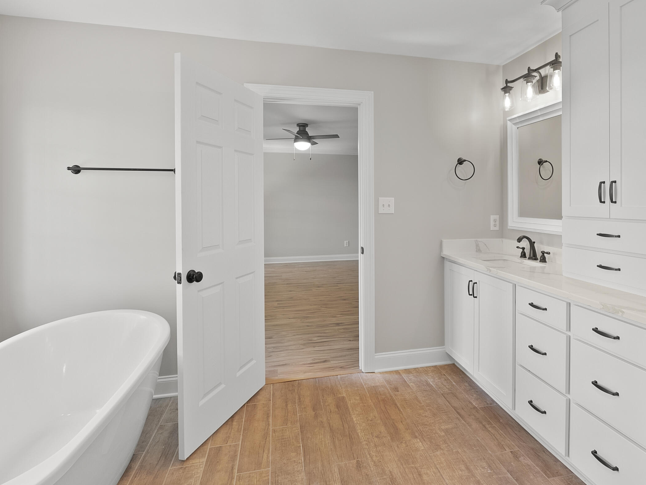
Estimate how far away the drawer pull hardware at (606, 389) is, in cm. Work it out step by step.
Opposite edges: (591, 381), (618, 396)
Real size ~ 12.2 cm
Size in the image = sqrt((618 - 591)**2 + (396 - 381)**2) = 31 px
Focal length ~ 360 px
Distance from the camera = focal length * real size / size in the image = 360 * 12.2 / 31 = 141.7 cm
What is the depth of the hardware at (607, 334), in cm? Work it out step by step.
Opposite edges: (591, 328), (619, 339)
Real size ~ 11.9 cm
Size in the image = sqrt((619 - 591)**2 + (339 - 328)**2) = 30 px
Distance from the camera = focal length * real size / size in the image = 360 * 11.9 / 30 = 142.8 cm
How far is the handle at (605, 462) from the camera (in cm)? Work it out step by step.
Opposite edges: (591, 451), (617, 471)
Real size ~ 13.6 cm
Size in the image = sqrt((617 - 591)**2 + (471 - 451)**2) = 33 px
Distance from the camera = focal length * real size / size in the image = 360 * 13.6 / 33 = 148.4 cm
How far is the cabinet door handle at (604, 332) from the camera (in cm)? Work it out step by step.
Opposite edges: (592, 328), (619, 339)
Real size ~ 12.0 cm
Size in the image = sqrt((619 - 592)**2 + (339 - 328)**2) = 29 px
Distance from the camera = focal length * real size / size in the image = 360 * 12.0 / 29 = 149.0 cm
